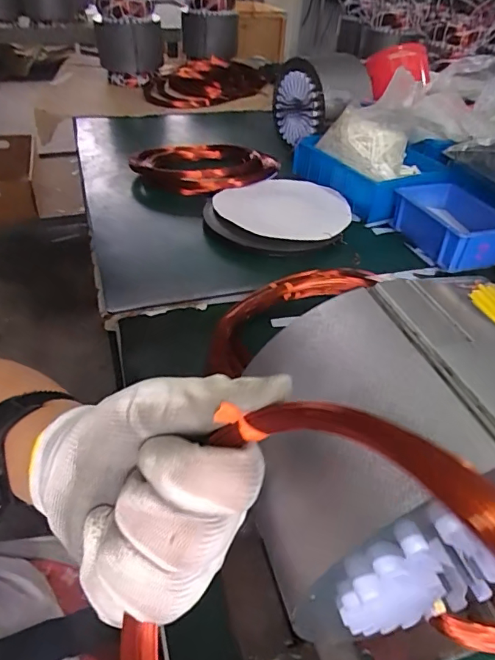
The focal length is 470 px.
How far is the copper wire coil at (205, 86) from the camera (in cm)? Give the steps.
Edges: (143, 92), (265, 77)
True size ≈ 30.6 cm
Size in pixels = √((265 - 143)² + (92 - 77)²) = 123 px
Distance from the camera = focal length × true size / size in pixels = 470 × 30.6 / 123 = 116.9 cm
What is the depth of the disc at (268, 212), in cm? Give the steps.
Edges: (202, 216), (352, 216)
True size ≈ 21.0 cm
Size in pixels = 352 - 202 = 150 px
Distance from the camera = focal length × true size / size in pixels = 470 × 21.0 / 150 = 65.8 cm
